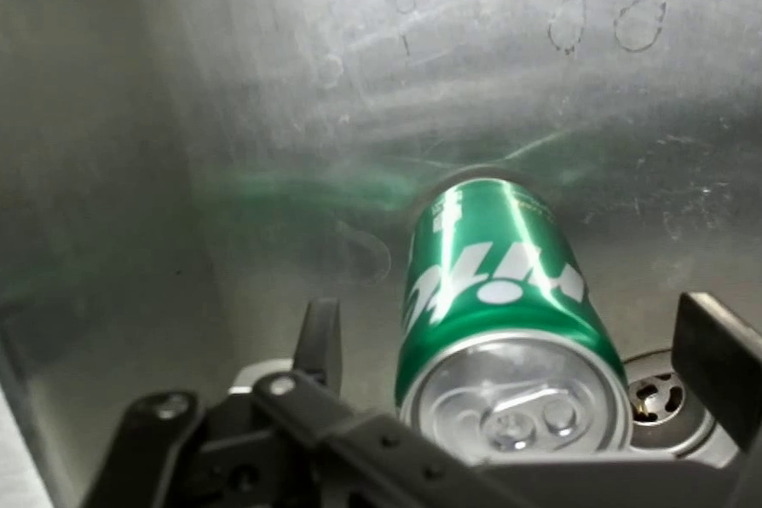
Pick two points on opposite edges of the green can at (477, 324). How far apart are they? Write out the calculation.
Real size ≈ 4.7 cm
Endpoints: (404, 335), (592, 307)
Size in pixels = √((592 − 404)² + (335 − 307)²) = 190 px
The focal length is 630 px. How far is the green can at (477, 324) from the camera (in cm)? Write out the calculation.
Distance from the camera = focal length × real size / size in pixels = 630 × 4.7 / 190 = 15.6 cm
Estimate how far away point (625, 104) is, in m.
0.223
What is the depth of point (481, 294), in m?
0.154
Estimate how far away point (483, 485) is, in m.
0.082
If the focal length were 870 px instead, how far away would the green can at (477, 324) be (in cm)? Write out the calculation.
Distance from the camera = focal length × real size / size in pixels = 870 × 4.7 / 190 = 21.5 cm
